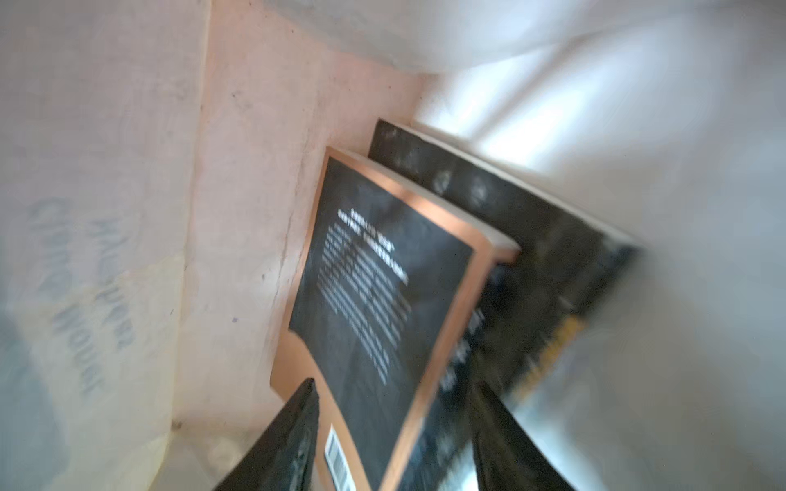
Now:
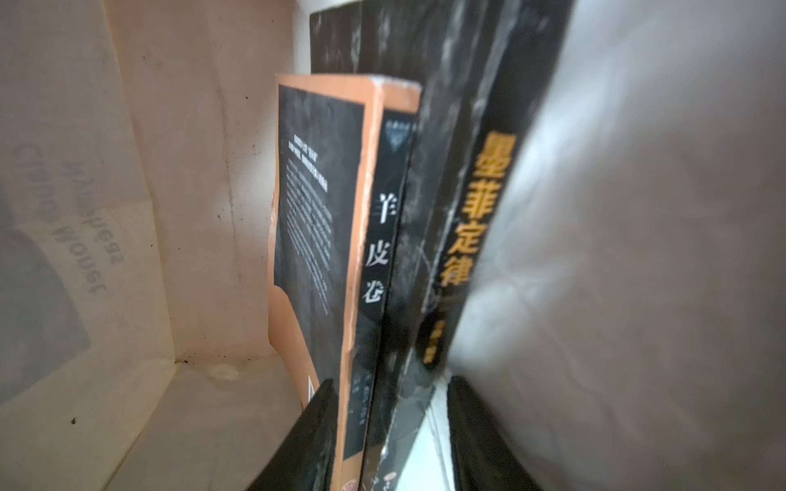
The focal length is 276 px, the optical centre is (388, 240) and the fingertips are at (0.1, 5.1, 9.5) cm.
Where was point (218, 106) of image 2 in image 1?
[298, 160]
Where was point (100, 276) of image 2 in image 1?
[99, 370]
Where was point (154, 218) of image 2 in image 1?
[184, 276]
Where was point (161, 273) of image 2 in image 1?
[177, 338]
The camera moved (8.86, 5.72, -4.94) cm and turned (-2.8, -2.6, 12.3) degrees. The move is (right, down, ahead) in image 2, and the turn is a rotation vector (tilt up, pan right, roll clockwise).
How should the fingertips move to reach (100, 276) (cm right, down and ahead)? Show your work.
Match in image 1: (99, 370)
Lens distortion: small
Corrected for the turn = (99, 370) rotated by (2.8, 2.6, -12.3) degrees = (161, 402)
Disparity in y = 402 - 276 = 126 px
Pixels from centre = 402 - 240 = 162 px
Depth = (focal length · move down - pixels from centre · move ahead) / disparity = (276 · 5.72 - 162 · (-4.94)) / 126 = (1578.72 - (-800.28)) / 126 = 2379 / 126 = 18.9 cm
Right of the camera ≈ -19.8 cm
Down from the camera ≈ 2.3 cm
Offset = (right, down, depth) - fingertips = (-19.8, 2.3, 18.9) - (0.1, 5.1, 9.5) = (-19.9, -2.8, 9.4) cm
Would the fingertips close on that exact spot? no
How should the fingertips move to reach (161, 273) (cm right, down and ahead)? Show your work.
Match in image 1: (177, 338)
Lens distortion: small
Corrected for the turn = (177, 338) rotated by (2.8, 2.6, -12.3) degrees = (223, 359)
Disparity in y = 359 - 273 = 86 px
Pixels from centre = 359 - 240 = 119 px
Depth = (focal length · move down - pixels from centre · move ahead) / disparity = (276 · 5.72 - 119 · (-4.94)) / 86 = (1578.72 - (-587.86)) / 86 = 2166.58 / 86 = 25.2 cm
Right of the camera ≈ -20.8 cm
Down from the camera ≈ 2.8 cm
Offset = (right, down, depth) - fingertips = (-20.8, 2.8, 25.2) - (0.1, 5.1, 9.5) = (-20.9, -2.3, 15.7) cm
Would the fingertips close on that exact spot? no
